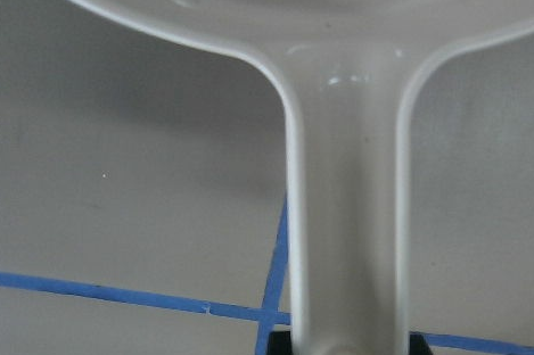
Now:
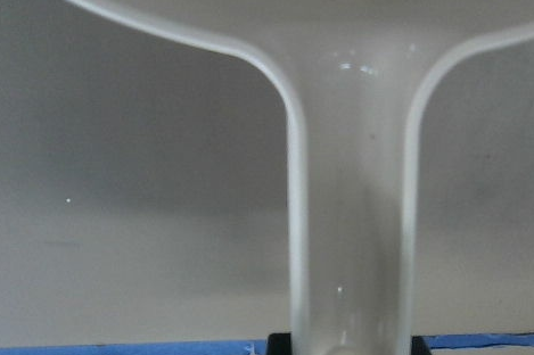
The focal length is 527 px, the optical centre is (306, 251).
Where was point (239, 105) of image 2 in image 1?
[242, 156]
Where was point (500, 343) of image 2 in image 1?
hidden
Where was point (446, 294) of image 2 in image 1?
hidden
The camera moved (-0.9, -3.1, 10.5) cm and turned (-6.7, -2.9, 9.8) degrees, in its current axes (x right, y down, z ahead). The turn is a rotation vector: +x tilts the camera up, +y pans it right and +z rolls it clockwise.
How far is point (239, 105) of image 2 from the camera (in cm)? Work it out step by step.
In image 1: (242, 156)
Lens distortion: small
With the camera's turn undone = (242, 156) rotated by (6.7, 2.9, -9.8) degrees = (247, 102)
Parallax in x = 247 - 239 = 8 px, too small to triangulate
Depth by eye ~ 18.9 cm
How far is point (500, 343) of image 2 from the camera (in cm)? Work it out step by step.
In image 1: hidden, so can't triangulate
Depth by eye ~ 24.8 cm
